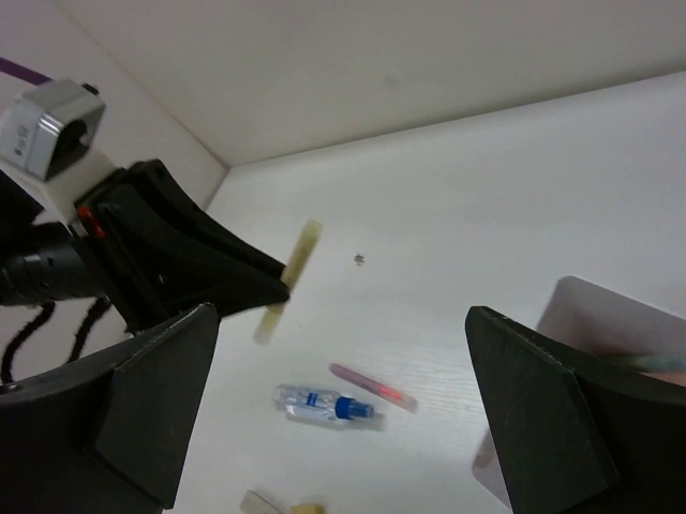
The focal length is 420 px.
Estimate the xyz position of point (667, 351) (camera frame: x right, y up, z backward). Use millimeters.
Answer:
(204, -60, -259)

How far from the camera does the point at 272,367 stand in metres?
0.559

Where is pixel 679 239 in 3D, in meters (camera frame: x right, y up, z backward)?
(0.306, 0.014, -0.375)

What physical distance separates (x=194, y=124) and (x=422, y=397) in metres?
0.747

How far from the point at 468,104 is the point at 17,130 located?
22.31 inches

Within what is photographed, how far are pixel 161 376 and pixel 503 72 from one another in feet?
1.936

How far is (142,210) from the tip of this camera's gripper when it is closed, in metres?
0.155

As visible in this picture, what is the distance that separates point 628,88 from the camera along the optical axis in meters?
0.503

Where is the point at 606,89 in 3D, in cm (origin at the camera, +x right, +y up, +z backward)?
(33.3, 20.7, -52.1)

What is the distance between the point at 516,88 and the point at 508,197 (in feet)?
0.570

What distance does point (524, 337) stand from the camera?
0.349 ft

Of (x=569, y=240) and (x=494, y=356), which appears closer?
(x=494, y=356)

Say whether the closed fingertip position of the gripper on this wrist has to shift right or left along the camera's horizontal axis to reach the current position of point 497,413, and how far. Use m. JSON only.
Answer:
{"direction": "right", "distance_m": 0.045}

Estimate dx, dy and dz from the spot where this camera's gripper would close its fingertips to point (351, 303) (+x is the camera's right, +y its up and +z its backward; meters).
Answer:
(0.015, -0.042, -0.401)

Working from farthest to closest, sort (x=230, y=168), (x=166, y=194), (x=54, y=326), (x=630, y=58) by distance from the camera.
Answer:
(x=230, y=168), (x=54, y=326), (x=630, y=58), (x=166, y=194)

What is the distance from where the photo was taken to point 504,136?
57.2cm

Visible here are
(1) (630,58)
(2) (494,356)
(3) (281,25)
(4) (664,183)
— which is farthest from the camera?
(3) (281,25)

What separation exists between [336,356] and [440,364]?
13.4 centimetres

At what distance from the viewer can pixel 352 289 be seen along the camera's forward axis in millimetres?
563

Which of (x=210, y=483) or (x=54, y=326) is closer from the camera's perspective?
(x=210, y=483)

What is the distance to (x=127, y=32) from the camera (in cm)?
72.4

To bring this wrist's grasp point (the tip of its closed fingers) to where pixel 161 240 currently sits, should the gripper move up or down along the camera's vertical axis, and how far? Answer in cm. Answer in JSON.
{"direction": "up", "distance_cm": 2.9}

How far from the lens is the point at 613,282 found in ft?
1.264

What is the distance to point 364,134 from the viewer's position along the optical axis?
0.751 m

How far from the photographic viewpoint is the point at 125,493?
0.089 metres

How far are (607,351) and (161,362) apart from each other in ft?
1.092

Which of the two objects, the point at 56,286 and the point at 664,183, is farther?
the point at 664,183
